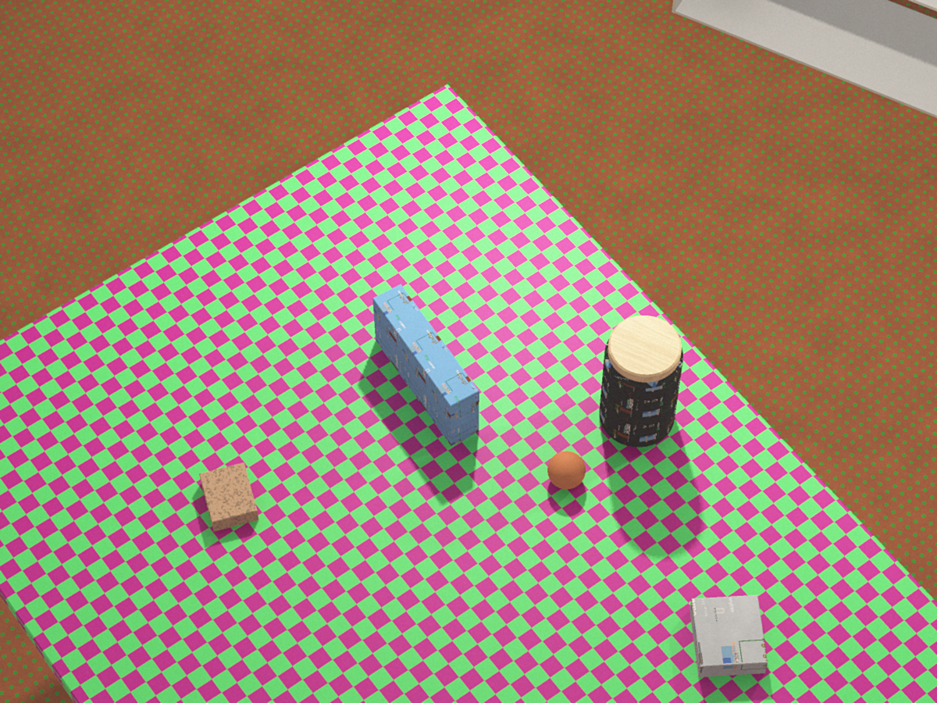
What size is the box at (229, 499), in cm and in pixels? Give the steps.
Actual size ≈ 6.9 cm
Opposite edges: (221, 468), (236, 525)
Size in pixels = sqrt((236 - 221)^2 + (525 - 468)^2) = 59 px
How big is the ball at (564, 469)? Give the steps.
Actual size ≈ 4.2 cm
Opposite edges: (547, 469), (585, 469)
Size in pixels = 585 - 547 = 38 px
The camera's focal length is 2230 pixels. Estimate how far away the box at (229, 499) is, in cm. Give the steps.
Distance = focal length * actual size / size in pixels = 2230 * 6.9 / 59 = 260.8 cm
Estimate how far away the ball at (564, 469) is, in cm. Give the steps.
Distance = focal length * actual size / size in pixels = 2230 * 4.2 / 38 = 246.5 cm
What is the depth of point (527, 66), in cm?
373.3
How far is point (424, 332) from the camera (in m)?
2.51
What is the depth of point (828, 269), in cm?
350.9
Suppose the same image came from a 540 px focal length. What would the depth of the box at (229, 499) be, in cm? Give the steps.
Distance = focal length * actual size / size in pixels = 540 * 6.9 / 59 = 63.2 cm
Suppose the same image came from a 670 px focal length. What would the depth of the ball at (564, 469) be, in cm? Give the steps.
Distance = focal length * actual size / size in pixels = 670 * 4.2 / 38 = 74.1 cm
